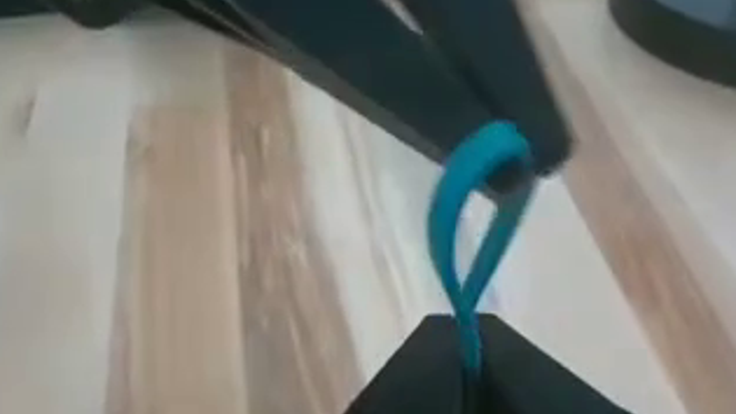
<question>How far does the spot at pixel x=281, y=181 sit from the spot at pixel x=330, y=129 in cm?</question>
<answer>approximately 3.8 cm</answer>
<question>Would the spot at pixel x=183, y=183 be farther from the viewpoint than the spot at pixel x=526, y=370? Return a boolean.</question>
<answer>true</answer>
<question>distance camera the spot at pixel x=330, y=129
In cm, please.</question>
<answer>approximately 33.4 cm</answer>
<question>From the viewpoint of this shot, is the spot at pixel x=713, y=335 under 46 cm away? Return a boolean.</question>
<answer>true</answer>
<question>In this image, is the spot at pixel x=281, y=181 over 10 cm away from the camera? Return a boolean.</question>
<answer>true</answer>
